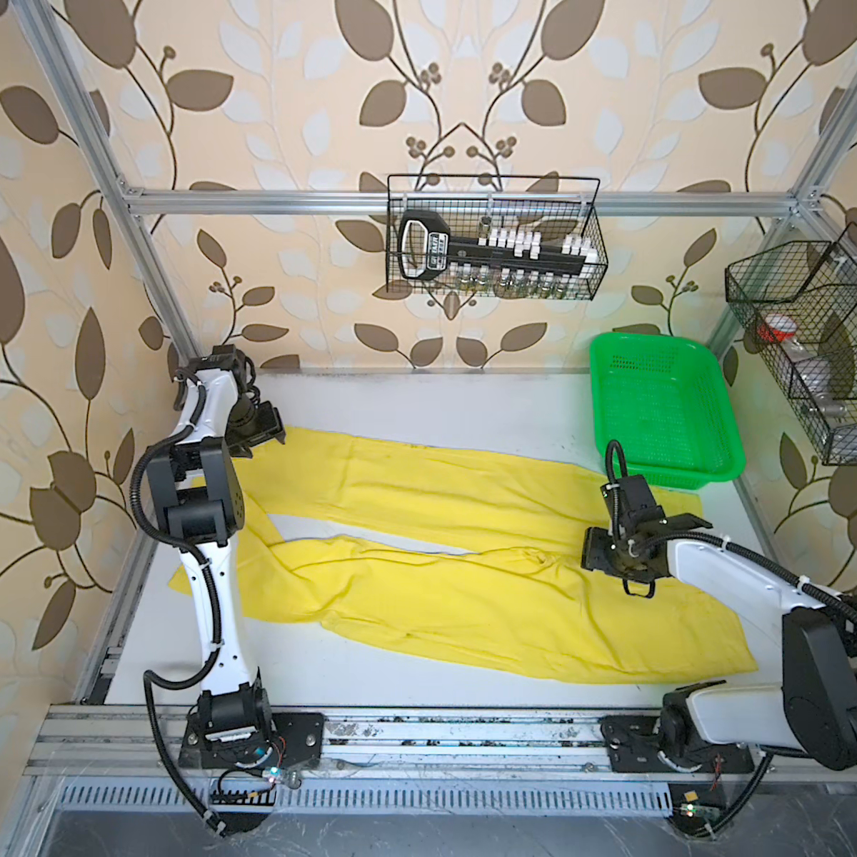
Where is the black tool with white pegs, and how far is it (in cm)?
(427, 250), 86.1 cm
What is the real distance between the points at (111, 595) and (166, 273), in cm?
62.9
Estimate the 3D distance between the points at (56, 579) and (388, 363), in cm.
75.9
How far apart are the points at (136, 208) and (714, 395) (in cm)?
116.2
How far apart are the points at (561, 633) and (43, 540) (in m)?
0.80
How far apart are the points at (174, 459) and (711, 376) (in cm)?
105.2
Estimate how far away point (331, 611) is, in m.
0.85
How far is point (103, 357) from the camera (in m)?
0.92
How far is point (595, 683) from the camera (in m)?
0.81
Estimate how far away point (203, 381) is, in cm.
75.4
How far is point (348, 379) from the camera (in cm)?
122.4
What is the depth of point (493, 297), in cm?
112.8
